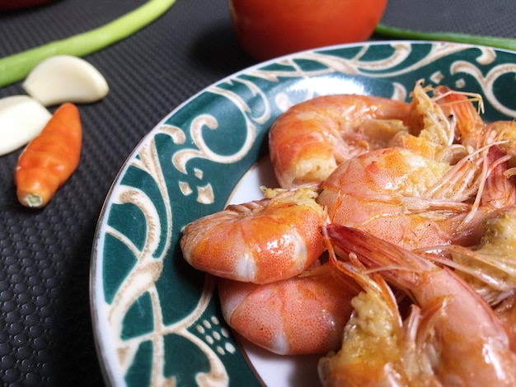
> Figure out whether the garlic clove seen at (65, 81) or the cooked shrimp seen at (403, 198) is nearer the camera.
the cooked shrimp
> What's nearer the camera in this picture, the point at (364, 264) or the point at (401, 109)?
the point at (364, 264)
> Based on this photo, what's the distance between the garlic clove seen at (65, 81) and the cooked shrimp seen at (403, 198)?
15.1 centimeters
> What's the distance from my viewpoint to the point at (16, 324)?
20.4 centimeters
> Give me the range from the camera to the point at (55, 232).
23.2 centimeters
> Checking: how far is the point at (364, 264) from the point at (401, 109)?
8.7 centimeters
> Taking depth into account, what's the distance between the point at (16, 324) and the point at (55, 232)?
3.7 centimeters
